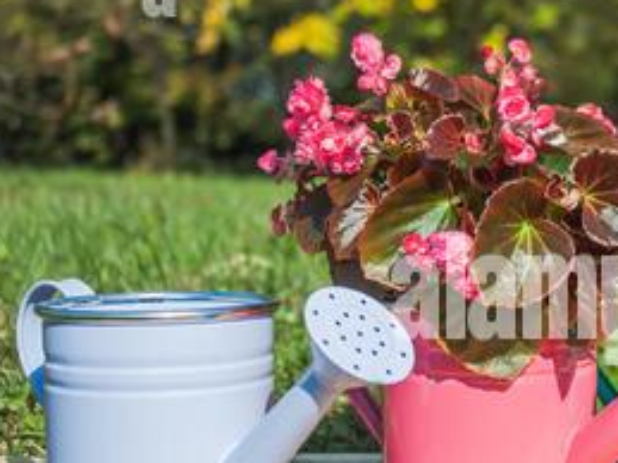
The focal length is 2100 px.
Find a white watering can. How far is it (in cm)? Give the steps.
Location: (184, 414)
Edge pixels: (51, 457), (409, 337)
Apparent size = sqrt((409 - 51)**2 + (457 - 337)**2) = 378 px
Physical size ~ 21.0 cm
Distance from the camera = focal length * physical size / apparent size = 2100 * 21.0 / 378 = 116.7 cm
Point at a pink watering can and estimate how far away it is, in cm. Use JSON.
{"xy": [533, 428], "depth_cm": 122.1}
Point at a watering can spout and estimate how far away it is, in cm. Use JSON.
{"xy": [330, 373], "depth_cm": 115.6}
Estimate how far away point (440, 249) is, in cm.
116.3
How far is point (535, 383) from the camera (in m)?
1.215
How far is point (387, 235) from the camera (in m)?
1.188
